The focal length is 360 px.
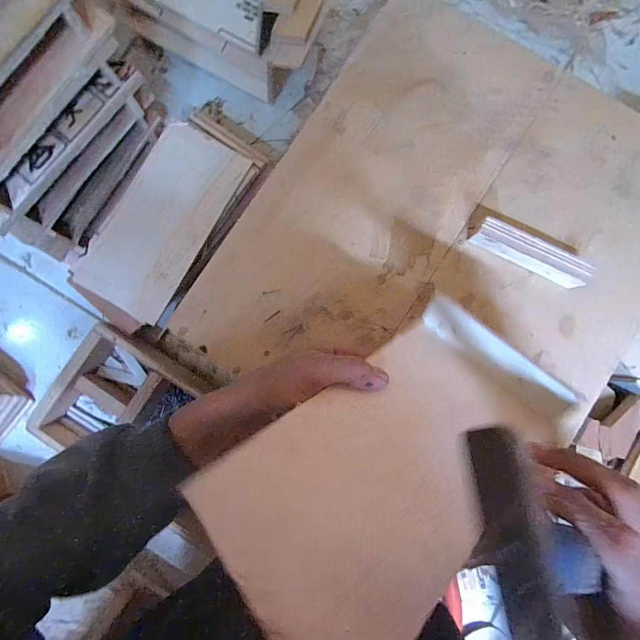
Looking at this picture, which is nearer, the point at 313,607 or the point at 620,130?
the point at 313,607

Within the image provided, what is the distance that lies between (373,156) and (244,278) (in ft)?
0.661

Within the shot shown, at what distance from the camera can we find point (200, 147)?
0.464m

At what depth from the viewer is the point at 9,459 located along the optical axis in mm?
538

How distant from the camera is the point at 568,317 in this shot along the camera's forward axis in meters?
0.391

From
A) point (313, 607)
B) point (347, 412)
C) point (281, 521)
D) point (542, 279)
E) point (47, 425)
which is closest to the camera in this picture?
point (313, 607)

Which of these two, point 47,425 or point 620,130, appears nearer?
point 620,130

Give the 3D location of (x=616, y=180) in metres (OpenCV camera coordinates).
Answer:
(0.333, -0.157, 0.407)

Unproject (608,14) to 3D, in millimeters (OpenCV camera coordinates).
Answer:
(452, -478, 568)

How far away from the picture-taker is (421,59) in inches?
16.49

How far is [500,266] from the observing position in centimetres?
39.7

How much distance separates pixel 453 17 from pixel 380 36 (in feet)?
0.287

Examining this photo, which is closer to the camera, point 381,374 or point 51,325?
point 381,374

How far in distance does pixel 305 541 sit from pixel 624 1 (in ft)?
2.860

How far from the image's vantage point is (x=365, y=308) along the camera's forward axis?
0.396m

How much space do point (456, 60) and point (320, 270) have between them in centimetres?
29.0

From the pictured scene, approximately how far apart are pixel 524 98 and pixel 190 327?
1.497 ft

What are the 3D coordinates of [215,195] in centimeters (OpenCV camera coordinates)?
(-13.4, -15.9, 46.5)

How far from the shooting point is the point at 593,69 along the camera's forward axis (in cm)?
56.1

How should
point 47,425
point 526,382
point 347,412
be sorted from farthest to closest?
point 47,425 → point 526,382 → point 347,412

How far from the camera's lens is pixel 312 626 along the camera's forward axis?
0.520 ft

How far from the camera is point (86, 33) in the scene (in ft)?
1.207

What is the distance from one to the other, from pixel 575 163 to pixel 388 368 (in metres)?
0.346
